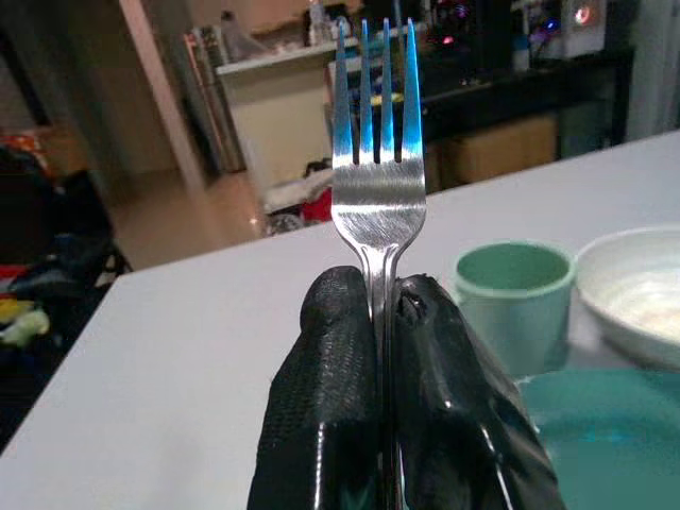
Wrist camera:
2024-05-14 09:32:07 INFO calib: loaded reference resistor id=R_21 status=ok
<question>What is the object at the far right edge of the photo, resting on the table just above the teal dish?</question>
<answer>It is a white bowl.</answer>
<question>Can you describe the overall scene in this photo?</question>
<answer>A gripper with two black fingers holds a metal fork upright above a white table. A green cup, a white bowl and a teal dish sit on the right side of the table. Behind it is a blurry, cluttered room with a counter, a dark desk with glowing lights and a shiny floor.</answer>
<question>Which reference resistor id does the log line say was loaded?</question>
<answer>R_21</answer>
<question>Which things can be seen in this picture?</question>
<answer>A fork, two black gripper fingers, a white table, a green cup, a white bowl, a teal dish, a counter and a dark desk are in view.</answer>
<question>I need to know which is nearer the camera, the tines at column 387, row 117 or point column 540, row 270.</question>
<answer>The tines at column 387, row 117.</answer>
